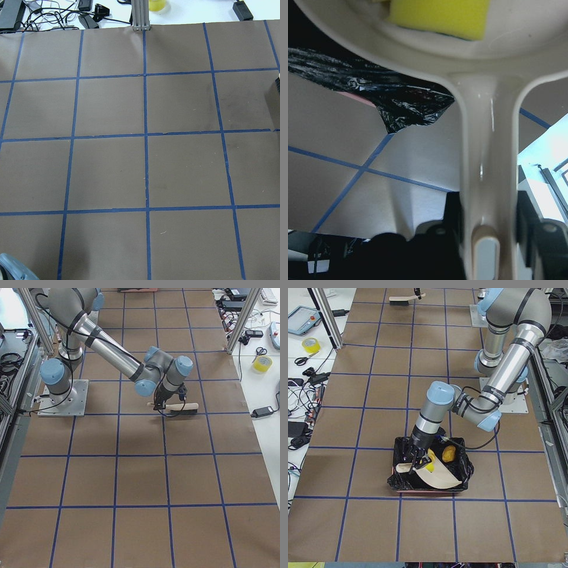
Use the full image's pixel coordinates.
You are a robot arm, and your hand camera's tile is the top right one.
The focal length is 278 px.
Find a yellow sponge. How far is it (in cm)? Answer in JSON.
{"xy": [440, 12], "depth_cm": 17.0}
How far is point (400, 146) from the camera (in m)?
0.459
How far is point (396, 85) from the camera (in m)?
0.257
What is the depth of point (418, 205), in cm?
59.5
